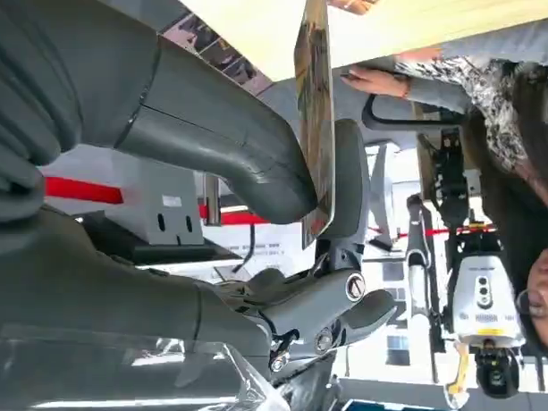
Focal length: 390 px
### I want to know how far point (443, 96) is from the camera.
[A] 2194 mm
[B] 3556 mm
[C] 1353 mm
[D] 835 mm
[D]

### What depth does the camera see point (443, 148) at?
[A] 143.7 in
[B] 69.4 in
[B]

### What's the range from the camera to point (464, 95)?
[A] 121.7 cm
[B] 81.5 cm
[B]

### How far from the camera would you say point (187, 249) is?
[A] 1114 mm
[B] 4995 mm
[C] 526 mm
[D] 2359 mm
[A]

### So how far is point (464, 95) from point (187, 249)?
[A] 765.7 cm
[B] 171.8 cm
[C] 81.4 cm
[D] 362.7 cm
[C]

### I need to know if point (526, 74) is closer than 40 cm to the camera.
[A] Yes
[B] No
[B]

